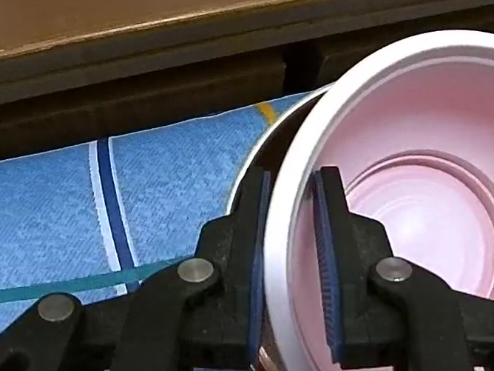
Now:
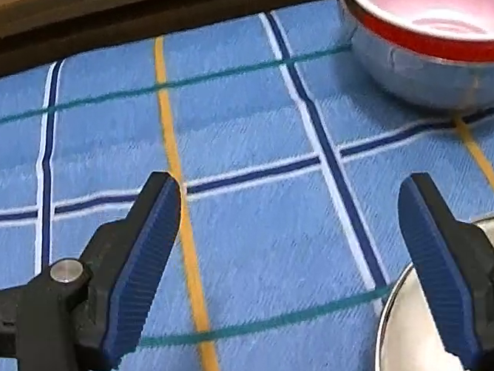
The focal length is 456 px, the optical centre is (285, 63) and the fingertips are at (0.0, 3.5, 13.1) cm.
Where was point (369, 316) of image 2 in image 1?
out of view
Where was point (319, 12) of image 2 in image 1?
[185, 158]
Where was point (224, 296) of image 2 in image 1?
out of view
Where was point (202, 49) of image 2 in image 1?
out of view
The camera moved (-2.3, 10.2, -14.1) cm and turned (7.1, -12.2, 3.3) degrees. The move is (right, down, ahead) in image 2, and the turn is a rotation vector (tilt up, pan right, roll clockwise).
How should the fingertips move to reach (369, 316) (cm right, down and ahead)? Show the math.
Same point in image 1: out of view, so can't triangulate
Estimated depth: about 17.2 cm
Right of the camera: about 3.6 cm
Down from the camera: about 10.8 cm
Offset = (right, down, depth) - fingertips = (3.6, 10.8, 17.2) - (0.0, 3.5, 13.1) = (3.6, 7.3, 4.1) cm
If I closed now, would that point be between the fingertips? no
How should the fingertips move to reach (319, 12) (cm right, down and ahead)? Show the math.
Same point in image 1: (185, 158)
Lens distortion: small
Without the rotation = (185, 158) rotated by (-7.1, 12.2, -3.3) degrees = (289, 219)
Shift in y = 219 - 12 = 207 px
Pixels from centre = 219 - 63 = 156 px
Depth = (focal length * move down - pixels from centre * move ahead) / shift = (456 * 10.2 - 156 * (-14.1)) / 207 = (4651.2 - (-2199.6)) / 207 = 6850.8 / 207 = 33.1 cm
Right of the camera = (x - centre x) * depth / focal length = (319 - 285) * 33.1 / 456 = 2.5 cm
Down from the camera = (y - centre y) * depth / focal length = (12 - 63) * 33.1 / 456 = -3.7 cm
Offset = (right, down, depth) - fingertips = (2.5, -3.7, 33.1) - (0.0, 3.5, 13.1) = (2.5, -7.2, 20.0) cm
If I closed now, would that point be between the fingertips? no
